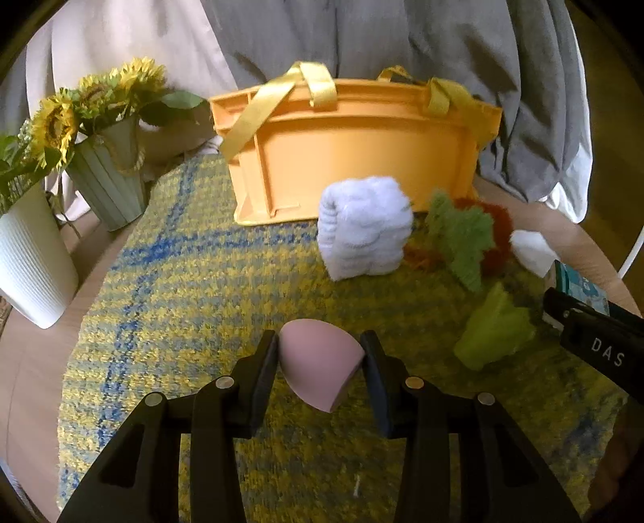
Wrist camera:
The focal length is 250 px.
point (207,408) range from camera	5.9 cm
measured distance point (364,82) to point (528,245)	24.4 cm
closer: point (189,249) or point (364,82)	Point (364,82)
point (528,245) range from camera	20.8 cm
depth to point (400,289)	18.8 cm
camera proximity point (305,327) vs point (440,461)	Point (440,461)
